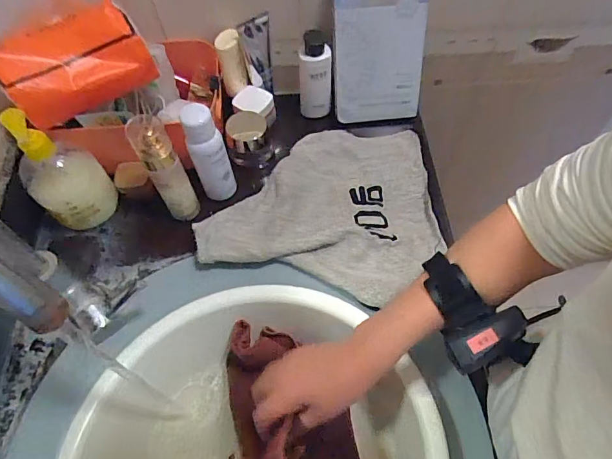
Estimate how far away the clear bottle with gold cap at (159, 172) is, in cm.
50.9
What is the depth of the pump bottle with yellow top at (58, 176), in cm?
50.5
